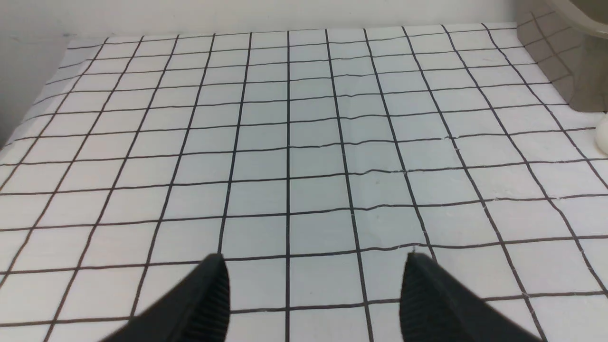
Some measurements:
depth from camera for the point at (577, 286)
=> 0.263 m
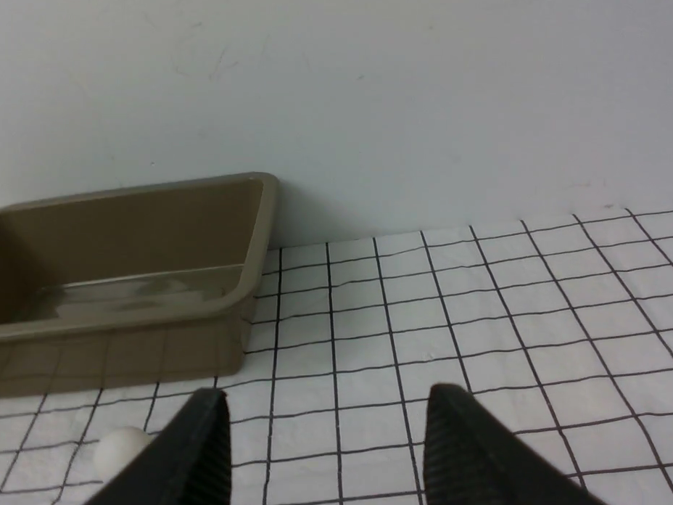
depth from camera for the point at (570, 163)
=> 0.647 m
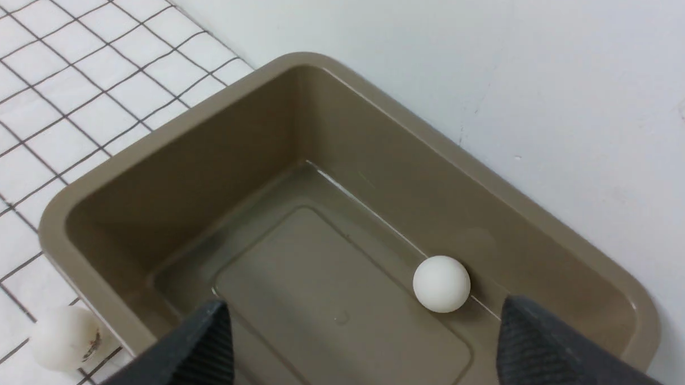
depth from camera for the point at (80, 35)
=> 0.505 m
